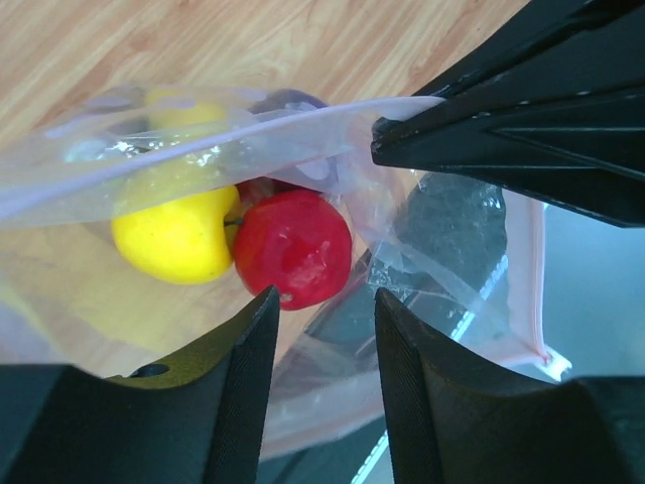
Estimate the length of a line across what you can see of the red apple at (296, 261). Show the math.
Actual size ≈ 7.3 cm
Edges: (274, 195), (311, 304)
Size in the image = √((311 - 274)² + (304 - 195)²) = 115 px
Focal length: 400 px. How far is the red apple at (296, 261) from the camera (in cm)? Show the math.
Distance = focal length × actual size / size in the image = 400 × 7.3 / 115 = 25.4 cm
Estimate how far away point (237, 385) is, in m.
0.084
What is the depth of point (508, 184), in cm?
11.4
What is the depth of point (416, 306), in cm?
39.1
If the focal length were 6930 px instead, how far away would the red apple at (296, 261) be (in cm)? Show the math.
Distance = focal length × actual size / size in the image = 6930 × 7.3 / 115 = 439.9 cm
